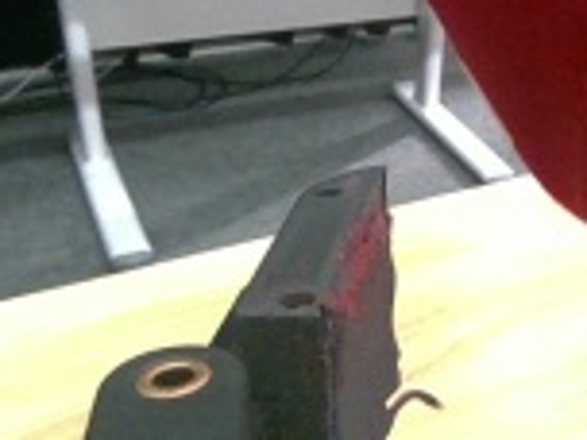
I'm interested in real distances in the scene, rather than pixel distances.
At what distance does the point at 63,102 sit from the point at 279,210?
680 mm

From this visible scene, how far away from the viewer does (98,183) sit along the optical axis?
1684mm

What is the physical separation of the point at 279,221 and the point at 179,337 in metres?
1.182

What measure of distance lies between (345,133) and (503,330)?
59.29 inches

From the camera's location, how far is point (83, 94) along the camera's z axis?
1.681m

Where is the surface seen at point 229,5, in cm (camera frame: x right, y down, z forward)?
(-11.7, -42.2, 171.2)

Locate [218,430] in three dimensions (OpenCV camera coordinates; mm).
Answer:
(-5, 16, 66)

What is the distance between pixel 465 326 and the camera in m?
0.438

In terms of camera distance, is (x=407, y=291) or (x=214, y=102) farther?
(x=214, y=102)

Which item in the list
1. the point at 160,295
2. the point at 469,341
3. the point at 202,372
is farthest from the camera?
the point at 160,295

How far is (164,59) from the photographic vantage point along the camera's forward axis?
2244 millimetres

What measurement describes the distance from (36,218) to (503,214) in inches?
49.88

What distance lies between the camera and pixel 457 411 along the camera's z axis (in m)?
0.387

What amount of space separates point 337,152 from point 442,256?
1.357 m

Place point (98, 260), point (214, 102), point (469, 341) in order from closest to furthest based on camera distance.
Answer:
point (469, 341) → point (98, 260) → point (214, 102)

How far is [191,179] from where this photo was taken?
175.4 centimetres

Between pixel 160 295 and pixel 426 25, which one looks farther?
pixel 426 25

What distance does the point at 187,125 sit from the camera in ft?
6.424

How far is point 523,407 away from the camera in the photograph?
38.8cm

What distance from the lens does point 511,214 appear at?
528 mm

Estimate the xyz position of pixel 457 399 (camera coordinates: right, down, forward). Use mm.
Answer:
(78, 86, 394)

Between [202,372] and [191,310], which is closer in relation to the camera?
[202,372]

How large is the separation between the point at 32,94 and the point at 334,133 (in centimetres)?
68.7
